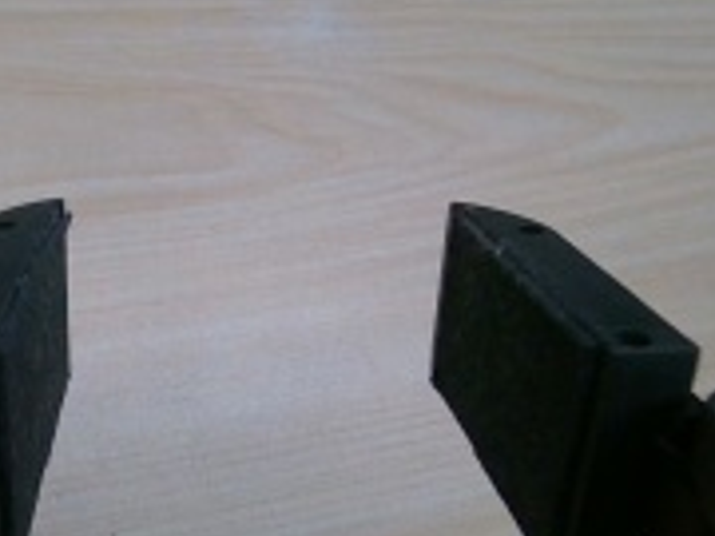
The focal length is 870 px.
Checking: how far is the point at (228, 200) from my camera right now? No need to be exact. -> 8 inches
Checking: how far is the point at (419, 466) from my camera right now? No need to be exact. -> 7 inches
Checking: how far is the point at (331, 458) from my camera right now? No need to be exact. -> 7 inches
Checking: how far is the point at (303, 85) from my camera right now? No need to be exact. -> 9 inches
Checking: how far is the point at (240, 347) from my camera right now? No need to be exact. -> 7 inches
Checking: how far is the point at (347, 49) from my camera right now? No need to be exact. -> 10 inches
